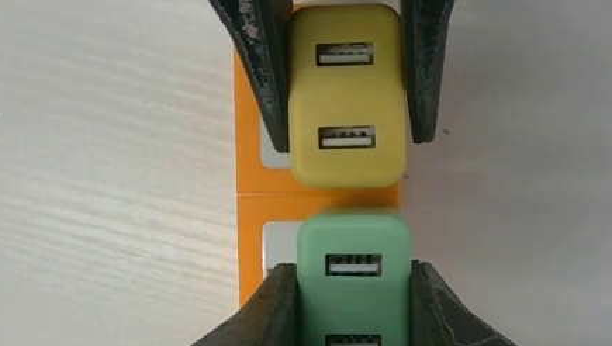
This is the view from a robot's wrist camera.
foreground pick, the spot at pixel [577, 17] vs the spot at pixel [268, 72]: The spot at pixel [268, 72]
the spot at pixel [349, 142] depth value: 5.2 inches
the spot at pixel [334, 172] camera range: 5.2 inches
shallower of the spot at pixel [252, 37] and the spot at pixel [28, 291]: The spot at pixel [252, 37]
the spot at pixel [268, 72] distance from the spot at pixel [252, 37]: 0.4 inches
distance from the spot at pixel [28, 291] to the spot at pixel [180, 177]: 2.7 inches
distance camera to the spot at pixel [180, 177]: 8.5 inches
